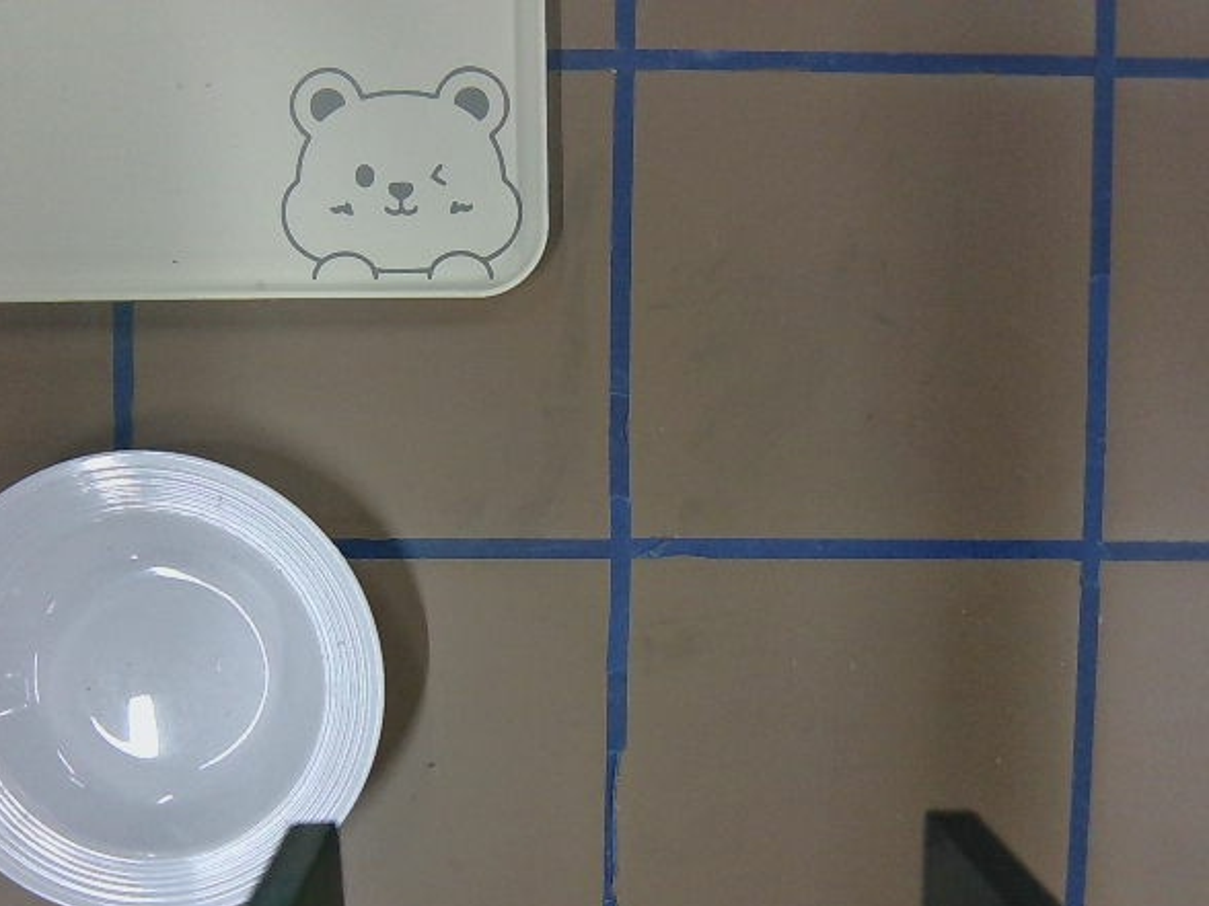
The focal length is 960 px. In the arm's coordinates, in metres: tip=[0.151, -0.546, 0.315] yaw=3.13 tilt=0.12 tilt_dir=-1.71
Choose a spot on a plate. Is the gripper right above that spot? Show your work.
Plate: pixel (147, 656)
Spot straight below the gripper: (572, 615)
Error right in the image: about -0.210 m
Error up in the image: about -0.014 m
Image right, in the arm's axes = (cos(yaw), sin(yaw)) = (cos(3.13), sin(3.13)) = (-1.000, 0.012)
Image up, in the arm's axes = (-sin(yaw), cos(yaw)) = (-0.012, -1.000)
Move = error right * image right + error up * image up = -0.210 * (-1.000, 0.012) + (-0.014) * (-0.012, -1.000) = (0.210, 0.011) m
Goal = tip + move = (0.151, -0.546) + (0.210, 0.011) = (0.361, -0.535) m
Length of the move = sqrt(0.210^2 + 0.011^2) = 0.210 m
Lined up (within 0.02 m)? 0.210 >= 0.02, so no
